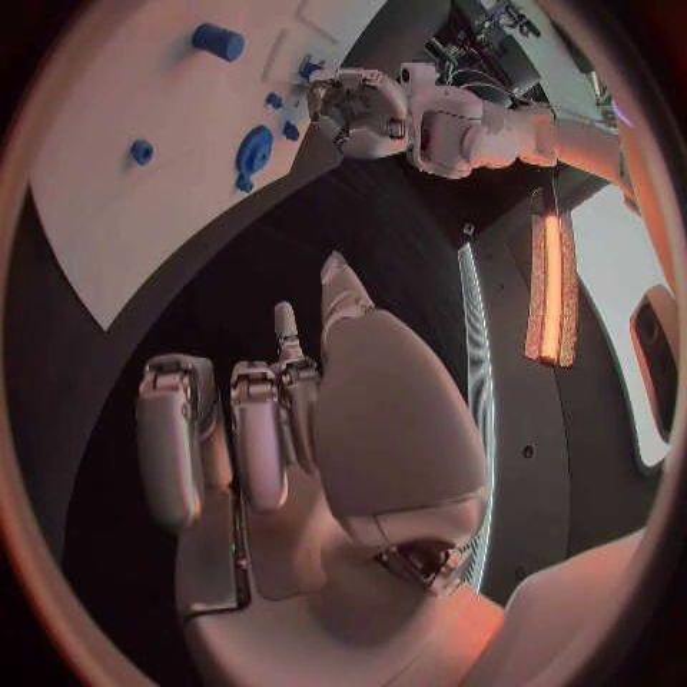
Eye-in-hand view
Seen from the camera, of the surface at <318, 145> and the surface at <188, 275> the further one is the surface at <318, 145>.
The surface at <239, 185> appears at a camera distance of 8.6 inches.
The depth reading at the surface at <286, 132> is 8.7 inches.
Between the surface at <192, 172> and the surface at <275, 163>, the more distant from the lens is the surface at <275, 163>.
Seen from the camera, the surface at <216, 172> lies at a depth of 6.6 inches.
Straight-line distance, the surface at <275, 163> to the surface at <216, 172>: 5.7 inches.
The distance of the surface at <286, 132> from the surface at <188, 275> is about 9.4 inches.
